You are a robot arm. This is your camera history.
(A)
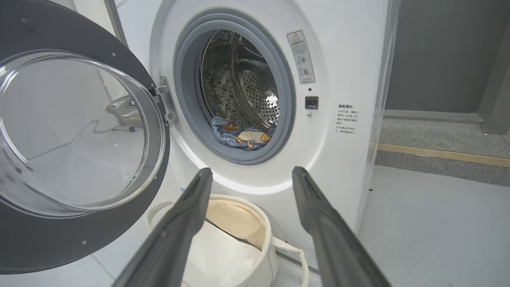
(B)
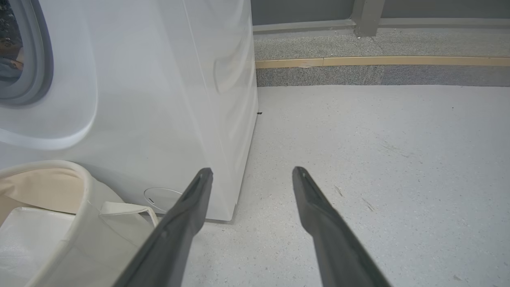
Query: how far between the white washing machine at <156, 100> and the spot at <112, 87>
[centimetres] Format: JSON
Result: {"estimate_cm": 4.9}
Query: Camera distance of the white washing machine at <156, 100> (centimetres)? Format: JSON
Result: {"estimate_cm": 21.6}
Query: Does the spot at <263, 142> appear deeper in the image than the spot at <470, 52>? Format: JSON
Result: {"estimate": false}
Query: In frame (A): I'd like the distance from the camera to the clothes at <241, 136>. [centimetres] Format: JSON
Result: {"estimate_cm": 56.5}
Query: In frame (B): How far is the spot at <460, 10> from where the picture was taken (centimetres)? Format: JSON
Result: {"estimate_cm": 82.1}
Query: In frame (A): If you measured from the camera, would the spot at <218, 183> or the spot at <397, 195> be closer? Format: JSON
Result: {"estimate": "spot at <218, 183>"}
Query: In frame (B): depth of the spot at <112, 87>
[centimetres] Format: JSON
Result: {"estimate_cm": 21.2}
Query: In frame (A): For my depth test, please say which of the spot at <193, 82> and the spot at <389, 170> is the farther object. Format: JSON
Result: {"estimate": "spot at <389, 170>"}
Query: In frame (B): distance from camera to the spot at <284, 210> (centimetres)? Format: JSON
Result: {"estimate_cm": 45.1}
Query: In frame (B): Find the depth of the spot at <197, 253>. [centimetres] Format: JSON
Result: {"estimate_cm": 39.7}
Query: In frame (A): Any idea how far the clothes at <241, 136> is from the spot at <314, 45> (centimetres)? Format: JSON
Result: {"estimate_cm": 32.1}
